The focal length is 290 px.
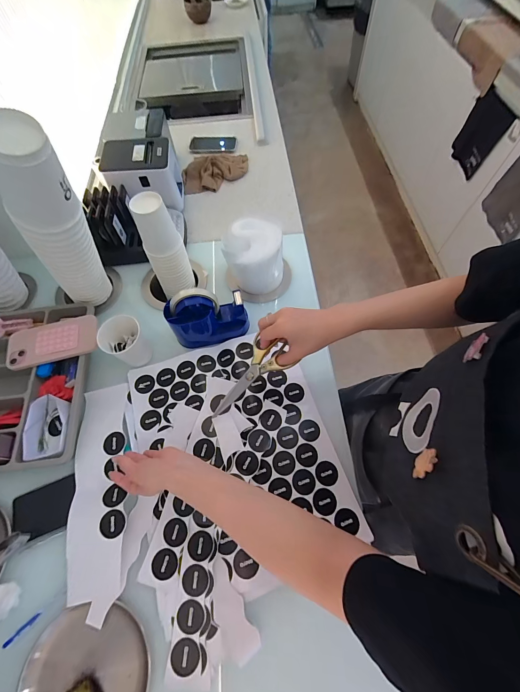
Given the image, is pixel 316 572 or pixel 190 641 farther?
pixel 190 641

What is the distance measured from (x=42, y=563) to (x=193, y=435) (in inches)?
11.11

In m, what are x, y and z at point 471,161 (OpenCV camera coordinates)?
(0.873, -0.762, 1.202)

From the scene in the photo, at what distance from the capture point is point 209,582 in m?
0.430

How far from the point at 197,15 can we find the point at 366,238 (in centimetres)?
121.4

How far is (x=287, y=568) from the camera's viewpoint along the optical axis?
0.306 metres

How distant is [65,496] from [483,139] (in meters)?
1.711

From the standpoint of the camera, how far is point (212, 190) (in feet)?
2.604

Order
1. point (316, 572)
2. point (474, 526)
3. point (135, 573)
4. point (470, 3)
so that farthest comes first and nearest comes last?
point (470, 3) > point (135, 573) > point (316, 572) > point (474, 526)

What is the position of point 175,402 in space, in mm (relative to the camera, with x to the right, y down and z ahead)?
(-160, 106, 552)

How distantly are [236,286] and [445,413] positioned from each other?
1.629 feet

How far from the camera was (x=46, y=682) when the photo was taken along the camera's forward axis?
379mm

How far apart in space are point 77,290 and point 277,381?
42.4cm

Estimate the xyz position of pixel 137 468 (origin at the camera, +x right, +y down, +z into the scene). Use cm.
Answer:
(-17.7, 17.7, 42.6)

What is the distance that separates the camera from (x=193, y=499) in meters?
0.370

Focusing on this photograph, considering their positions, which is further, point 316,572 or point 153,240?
point 153,240

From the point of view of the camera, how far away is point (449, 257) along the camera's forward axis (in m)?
1.398

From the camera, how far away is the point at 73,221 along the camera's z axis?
40.2 centimetres

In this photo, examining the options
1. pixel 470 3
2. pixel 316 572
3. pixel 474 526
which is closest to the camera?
pixel 474 526

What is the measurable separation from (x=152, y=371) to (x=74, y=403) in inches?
5.68

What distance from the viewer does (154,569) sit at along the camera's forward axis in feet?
1.437

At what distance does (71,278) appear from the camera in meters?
0.517
